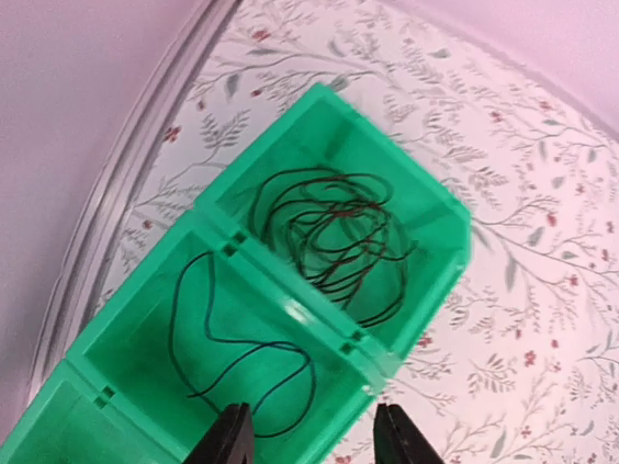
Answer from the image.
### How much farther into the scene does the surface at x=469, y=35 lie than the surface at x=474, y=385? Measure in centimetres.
8.2

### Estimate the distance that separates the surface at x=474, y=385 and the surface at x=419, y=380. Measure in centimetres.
5.9

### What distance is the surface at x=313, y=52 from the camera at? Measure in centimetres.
33.3

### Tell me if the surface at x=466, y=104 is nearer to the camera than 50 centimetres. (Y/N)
Y

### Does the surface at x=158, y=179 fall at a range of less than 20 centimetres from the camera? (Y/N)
N

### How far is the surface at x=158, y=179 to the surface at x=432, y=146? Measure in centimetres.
24.8

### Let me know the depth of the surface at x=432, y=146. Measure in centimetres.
33.6

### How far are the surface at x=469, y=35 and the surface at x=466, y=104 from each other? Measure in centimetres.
11.2

